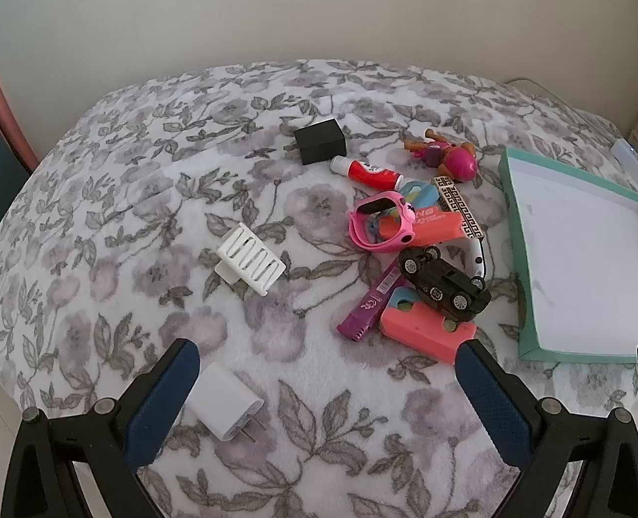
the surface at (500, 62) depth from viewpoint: 415 millimetres
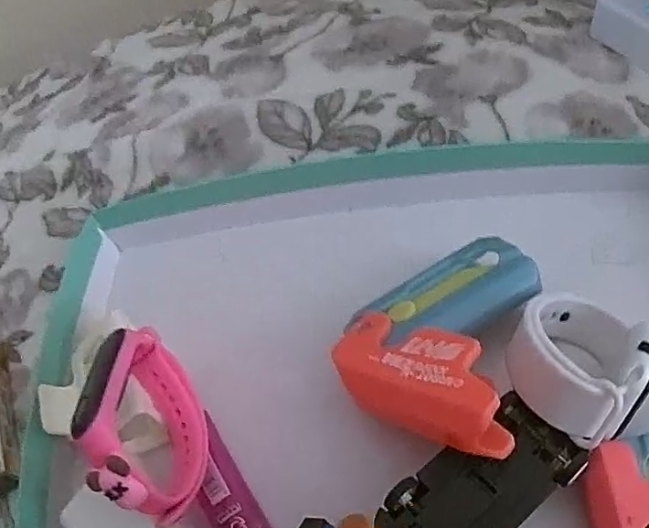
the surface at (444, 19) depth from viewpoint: 362 millimetres
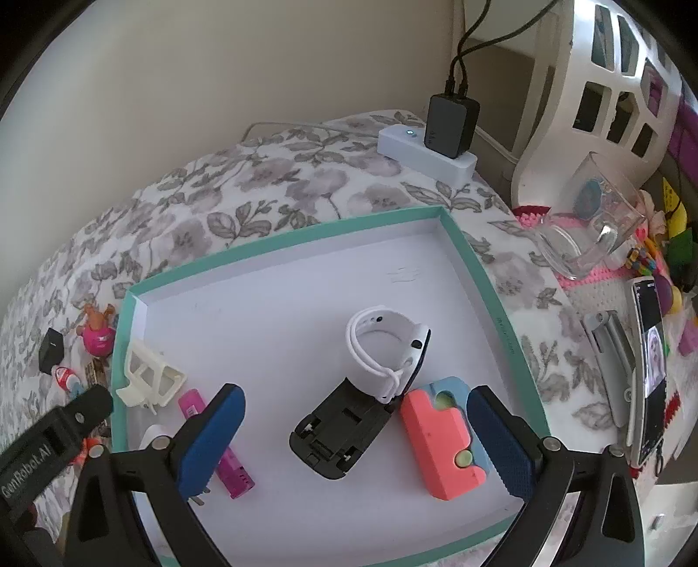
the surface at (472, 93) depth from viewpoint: 326 millimetres
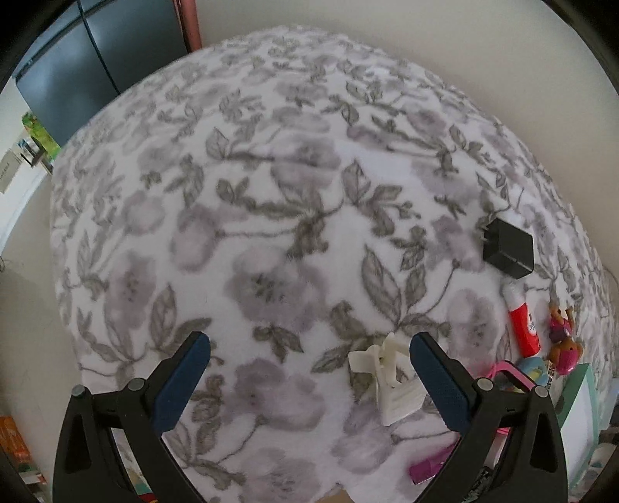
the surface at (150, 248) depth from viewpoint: 177 millimetres
